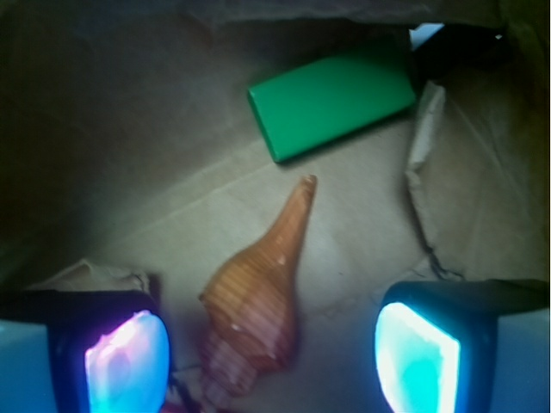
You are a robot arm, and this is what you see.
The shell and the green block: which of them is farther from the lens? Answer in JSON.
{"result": "green block"}

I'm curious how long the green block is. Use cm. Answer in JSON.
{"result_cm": 6.1}

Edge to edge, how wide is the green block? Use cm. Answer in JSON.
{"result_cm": 2.9}

